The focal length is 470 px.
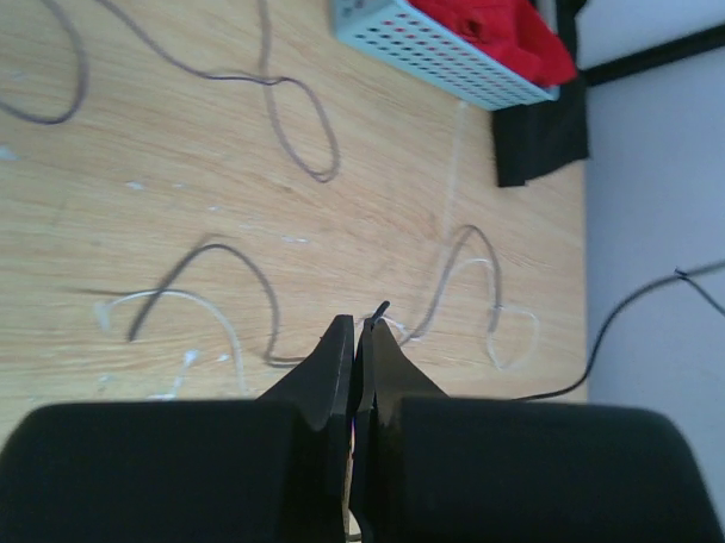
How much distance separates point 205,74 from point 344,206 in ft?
0.492

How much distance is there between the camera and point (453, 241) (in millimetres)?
527

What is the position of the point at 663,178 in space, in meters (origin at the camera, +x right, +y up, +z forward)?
(0.520, 0.162, 0.806)

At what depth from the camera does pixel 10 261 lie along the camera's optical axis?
236 mm

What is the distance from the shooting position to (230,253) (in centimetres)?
32.7

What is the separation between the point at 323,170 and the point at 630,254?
67.4 cm

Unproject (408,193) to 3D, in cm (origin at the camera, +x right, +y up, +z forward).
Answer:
(4.6, 7.9, 47.3)

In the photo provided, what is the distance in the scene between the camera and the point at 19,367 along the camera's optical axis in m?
0.237

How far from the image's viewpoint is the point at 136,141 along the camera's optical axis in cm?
28.5

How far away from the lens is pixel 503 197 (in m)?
0.613

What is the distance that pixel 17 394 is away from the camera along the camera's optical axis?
0.235 metres

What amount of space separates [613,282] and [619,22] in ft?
1.439

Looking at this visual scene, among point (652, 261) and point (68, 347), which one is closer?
point (68, 347)

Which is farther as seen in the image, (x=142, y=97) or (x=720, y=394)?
(x=720, y=394)

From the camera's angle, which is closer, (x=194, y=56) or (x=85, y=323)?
(x=85, y=323)

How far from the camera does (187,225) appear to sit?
1.002 feet

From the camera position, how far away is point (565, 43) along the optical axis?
632 mm

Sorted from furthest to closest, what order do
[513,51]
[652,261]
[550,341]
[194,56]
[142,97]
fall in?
[652,261]
[550,341]
[513,51]
[194,56]
[142,97]

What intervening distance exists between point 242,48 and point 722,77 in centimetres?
80.9

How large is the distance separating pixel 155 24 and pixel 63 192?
12.7 centimetres

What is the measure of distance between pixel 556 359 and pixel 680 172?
0.396 meters

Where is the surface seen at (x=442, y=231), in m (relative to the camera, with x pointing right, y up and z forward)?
(0.088, 0.044, 0.512)

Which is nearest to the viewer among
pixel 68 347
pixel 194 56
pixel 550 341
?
pixel 68 347
